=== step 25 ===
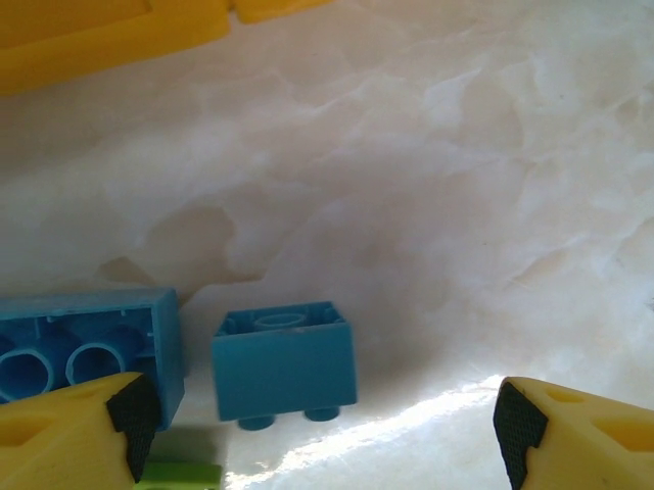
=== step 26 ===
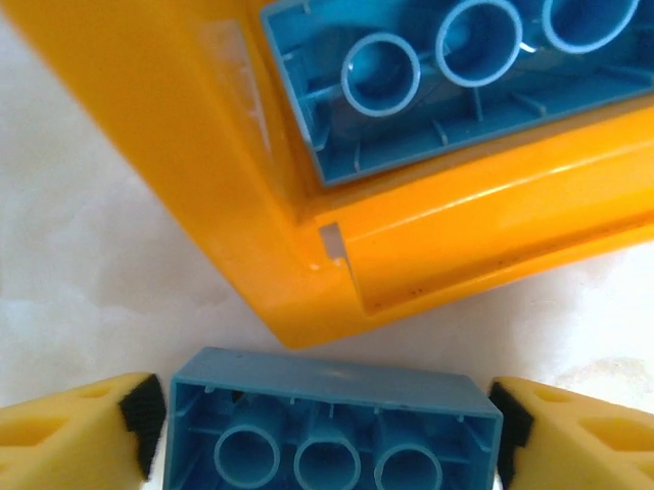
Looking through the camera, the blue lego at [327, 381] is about 86 millimetres away.
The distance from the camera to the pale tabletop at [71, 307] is 102 millimetres.
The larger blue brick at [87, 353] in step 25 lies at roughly 100 millimetres from the camera.
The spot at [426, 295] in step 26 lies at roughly 67 millimetres from the camera.
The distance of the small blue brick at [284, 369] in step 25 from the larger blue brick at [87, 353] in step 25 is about 51 millimetres.
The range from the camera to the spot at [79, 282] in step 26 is 102 millimetres.
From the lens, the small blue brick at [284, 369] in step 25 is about 90 millimetres away.
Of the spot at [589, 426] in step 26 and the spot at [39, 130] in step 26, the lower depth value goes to the spot at [589, 426] in step 26.
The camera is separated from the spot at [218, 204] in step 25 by 118 millimetres.
